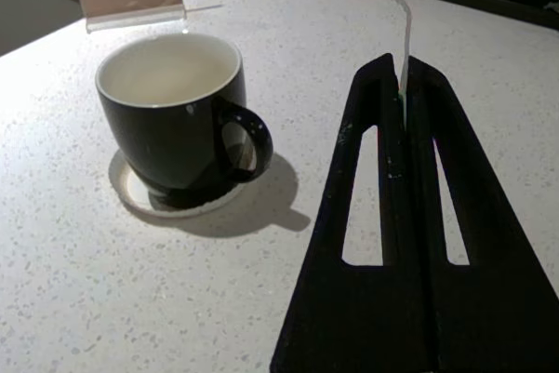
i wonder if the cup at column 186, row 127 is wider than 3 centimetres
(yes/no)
Yes.

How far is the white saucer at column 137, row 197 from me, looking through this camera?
42 centimetres.

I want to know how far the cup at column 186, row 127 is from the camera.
36 centimetres.

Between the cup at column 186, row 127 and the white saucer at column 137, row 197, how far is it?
9 centimetres.

